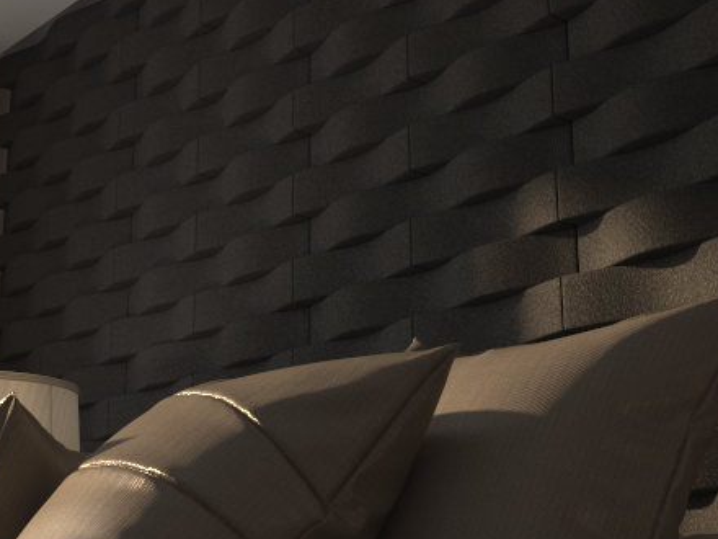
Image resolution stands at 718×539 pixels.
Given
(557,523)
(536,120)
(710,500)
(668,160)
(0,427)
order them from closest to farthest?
(557,523) < (0,427) < (710,500) < (668,160) < (536,120)

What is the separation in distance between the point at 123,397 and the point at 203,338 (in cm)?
34

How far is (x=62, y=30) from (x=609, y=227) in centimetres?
233

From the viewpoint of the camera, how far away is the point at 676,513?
165 centimetres

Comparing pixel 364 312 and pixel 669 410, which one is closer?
pixel 669 410

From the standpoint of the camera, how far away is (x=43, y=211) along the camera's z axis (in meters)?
4.26

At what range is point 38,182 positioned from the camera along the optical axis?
4314mm

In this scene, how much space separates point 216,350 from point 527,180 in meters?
1.08

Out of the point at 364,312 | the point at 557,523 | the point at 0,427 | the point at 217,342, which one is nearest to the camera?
the point at 557,523

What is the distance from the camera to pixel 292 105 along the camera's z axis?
3.26 m

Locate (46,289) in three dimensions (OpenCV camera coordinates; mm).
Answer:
(-886, 58, 4108)

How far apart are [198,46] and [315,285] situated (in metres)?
0.91

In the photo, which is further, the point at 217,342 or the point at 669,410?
the point at 217,342

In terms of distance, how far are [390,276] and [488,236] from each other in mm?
280

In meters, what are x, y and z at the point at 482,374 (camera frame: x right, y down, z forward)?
(0.15, 0.13, 1.76)

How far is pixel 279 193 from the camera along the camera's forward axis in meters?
3.27

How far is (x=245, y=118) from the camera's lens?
3456 millimetres

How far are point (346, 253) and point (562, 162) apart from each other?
627mm

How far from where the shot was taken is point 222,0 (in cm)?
361

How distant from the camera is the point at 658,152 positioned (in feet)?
7.99

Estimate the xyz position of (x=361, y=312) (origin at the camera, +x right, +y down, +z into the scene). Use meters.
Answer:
(0.01, 0.09, 2.95)

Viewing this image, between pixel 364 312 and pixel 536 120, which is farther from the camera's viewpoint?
pixel 364 312

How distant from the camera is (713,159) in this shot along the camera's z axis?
2.30 meters
